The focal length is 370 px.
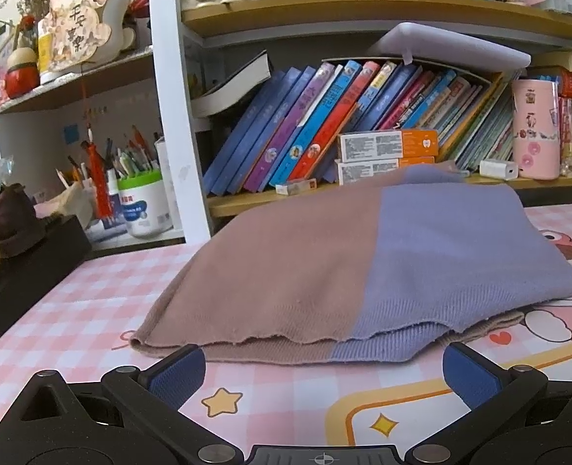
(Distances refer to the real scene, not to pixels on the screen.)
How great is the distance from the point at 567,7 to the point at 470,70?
21.8 centimetres

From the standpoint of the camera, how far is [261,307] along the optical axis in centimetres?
28.6

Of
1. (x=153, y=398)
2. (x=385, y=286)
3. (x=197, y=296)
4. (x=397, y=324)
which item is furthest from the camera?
(x=197, y=296)

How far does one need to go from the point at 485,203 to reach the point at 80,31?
1.973 feet

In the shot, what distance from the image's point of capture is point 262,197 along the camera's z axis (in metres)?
0.541

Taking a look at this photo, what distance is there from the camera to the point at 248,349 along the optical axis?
0.242 metres

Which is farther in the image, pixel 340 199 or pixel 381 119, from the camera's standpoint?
pixel 381 119

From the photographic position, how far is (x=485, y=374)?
9.5 centimetres

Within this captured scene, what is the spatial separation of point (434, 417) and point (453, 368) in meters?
0.066

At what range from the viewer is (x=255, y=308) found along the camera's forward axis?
0.287m

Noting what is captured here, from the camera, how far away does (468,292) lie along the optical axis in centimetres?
23.0

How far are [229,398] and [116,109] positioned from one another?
74.4cm

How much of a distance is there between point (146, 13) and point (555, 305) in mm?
670

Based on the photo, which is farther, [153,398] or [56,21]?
[56,21]

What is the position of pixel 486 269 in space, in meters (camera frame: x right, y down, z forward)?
(0.171, 0.030, 0.279)

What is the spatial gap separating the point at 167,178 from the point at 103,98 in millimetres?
373

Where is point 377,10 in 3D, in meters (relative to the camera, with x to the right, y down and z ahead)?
(0.128, -0.339, 0.469)

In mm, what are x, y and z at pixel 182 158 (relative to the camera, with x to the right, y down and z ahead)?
(-140, -100, 476)

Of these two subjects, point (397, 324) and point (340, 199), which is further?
point (340, 199)

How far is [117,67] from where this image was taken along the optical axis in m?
0.520

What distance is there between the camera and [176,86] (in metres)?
0.446

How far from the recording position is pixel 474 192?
0.404 metres

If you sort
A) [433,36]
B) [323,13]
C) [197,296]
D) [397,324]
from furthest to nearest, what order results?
[323,13], [433,36], [197,296], [397,324]
